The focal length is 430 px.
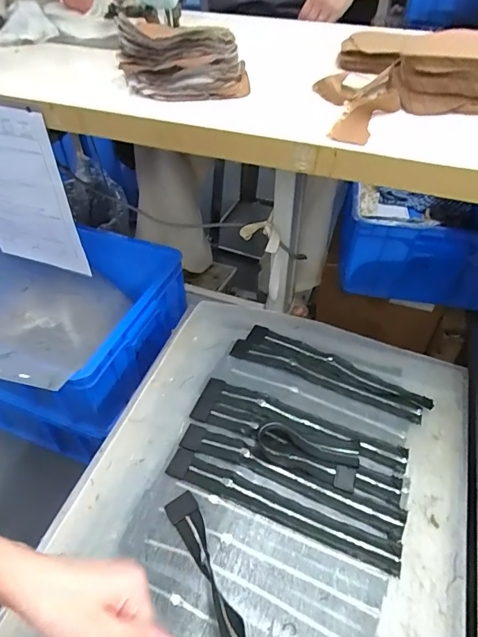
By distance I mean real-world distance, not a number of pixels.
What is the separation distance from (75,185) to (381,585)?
1.266 meters

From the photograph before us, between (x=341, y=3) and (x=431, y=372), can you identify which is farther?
(x=341, y=3)

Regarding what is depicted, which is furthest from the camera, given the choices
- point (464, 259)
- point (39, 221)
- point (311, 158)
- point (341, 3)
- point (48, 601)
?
point (341, 3)

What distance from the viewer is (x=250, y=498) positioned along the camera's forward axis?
1.739ft

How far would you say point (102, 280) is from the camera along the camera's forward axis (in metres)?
1.032

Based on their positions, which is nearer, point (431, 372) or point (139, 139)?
point (139, 139)

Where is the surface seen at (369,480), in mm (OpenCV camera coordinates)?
(168, 209, 555)

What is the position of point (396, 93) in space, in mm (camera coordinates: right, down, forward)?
(206, -294, 565)

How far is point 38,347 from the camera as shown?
80.1 centimetres

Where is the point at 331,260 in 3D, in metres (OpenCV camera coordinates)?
(0.237, -0.149, 1.108)

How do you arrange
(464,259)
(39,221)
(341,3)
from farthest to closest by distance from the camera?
(341,3), (464,259), (39,221)

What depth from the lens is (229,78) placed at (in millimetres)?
616

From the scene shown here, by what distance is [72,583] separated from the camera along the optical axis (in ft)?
0.995

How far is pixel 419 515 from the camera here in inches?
21.00

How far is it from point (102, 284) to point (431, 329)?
816mm

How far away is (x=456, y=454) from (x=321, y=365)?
0.219 metres

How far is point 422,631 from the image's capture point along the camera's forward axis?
0.450 metres

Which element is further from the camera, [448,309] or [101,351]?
[448,309]

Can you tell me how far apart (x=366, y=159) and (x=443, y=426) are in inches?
15.18

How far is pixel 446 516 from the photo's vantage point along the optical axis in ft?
1.754

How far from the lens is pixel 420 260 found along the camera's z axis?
90.4cm

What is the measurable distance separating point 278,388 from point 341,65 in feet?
1.777

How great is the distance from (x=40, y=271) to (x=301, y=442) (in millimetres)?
712
